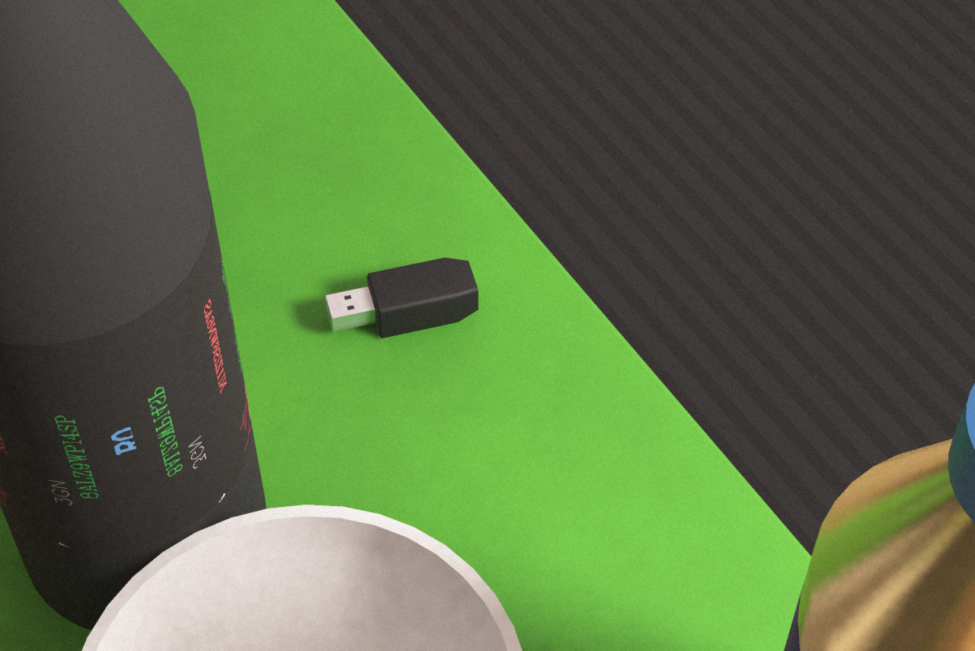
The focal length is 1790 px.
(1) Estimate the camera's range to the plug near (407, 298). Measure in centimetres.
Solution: 46.9
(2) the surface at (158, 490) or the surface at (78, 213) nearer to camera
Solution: surface at (78, 213)
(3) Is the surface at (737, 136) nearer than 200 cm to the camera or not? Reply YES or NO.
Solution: YES
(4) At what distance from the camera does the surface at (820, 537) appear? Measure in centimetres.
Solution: 30.8
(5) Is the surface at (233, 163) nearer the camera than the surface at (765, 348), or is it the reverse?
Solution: surface at (233, 163)
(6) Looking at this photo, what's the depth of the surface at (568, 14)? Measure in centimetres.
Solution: 165.0
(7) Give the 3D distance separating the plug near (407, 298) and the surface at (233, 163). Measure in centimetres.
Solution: 8.0
